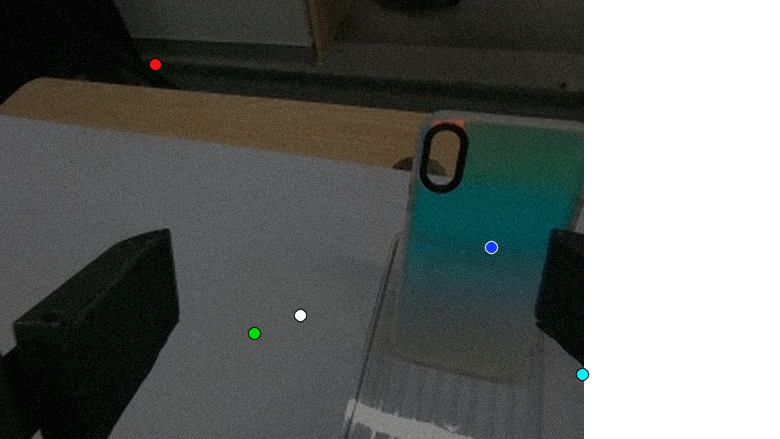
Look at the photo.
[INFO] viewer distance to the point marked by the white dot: 27.2 centimeters
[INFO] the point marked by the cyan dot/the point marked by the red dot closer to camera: the point marked by the cyan dot
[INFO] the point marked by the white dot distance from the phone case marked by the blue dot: 13.6 centimeters
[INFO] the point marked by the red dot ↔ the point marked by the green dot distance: 167.5 centimeters
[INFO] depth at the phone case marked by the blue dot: 18.6 centimeters
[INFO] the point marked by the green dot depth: 27.1 centimeters
